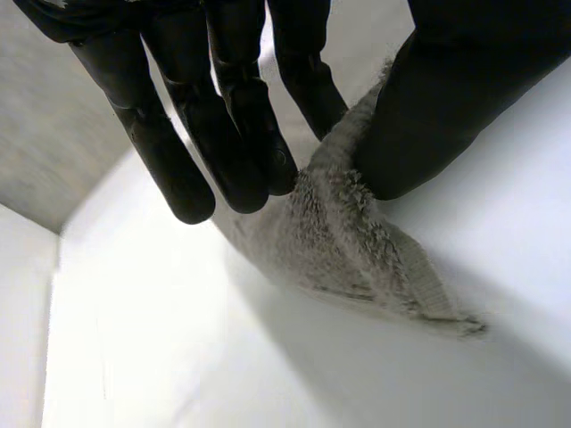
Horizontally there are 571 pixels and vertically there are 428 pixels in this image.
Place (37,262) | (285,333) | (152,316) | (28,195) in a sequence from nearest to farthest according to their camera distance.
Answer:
(285,333) → (152,316) → (37,262) → (28,195)

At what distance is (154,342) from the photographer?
25.8cm

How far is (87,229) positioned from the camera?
1.697 ft

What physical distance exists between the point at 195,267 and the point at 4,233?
405 mm

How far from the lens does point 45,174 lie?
23.24 inches

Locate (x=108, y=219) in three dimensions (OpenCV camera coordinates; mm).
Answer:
(-247, 4, 484)

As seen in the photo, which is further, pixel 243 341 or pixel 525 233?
pixel 243 341

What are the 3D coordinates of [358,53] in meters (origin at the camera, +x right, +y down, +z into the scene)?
(0.064, -0.146, 0.311)

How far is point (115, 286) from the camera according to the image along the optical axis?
1.138ft

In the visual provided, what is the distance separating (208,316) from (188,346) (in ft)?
0.076

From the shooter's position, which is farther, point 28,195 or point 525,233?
point 28,195

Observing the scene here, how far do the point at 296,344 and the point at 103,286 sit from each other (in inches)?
10.44

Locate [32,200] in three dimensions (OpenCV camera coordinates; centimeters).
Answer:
(-43.5, -2.9, 59.5)

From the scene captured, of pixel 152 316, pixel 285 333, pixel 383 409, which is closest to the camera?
pixel 383 409

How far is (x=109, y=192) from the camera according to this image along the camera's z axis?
56.7 centimetres

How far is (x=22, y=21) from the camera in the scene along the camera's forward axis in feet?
1.669

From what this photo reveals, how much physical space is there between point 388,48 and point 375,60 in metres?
0.014

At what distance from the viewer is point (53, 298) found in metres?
0.436

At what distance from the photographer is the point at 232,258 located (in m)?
0.259

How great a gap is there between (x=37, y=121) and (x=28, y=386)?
16.79 inches

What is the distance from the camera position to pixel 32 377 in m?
0.325

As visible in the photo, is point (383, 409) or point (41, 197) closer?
point (383, 409)

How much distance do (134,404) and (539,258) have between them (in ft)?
0.827
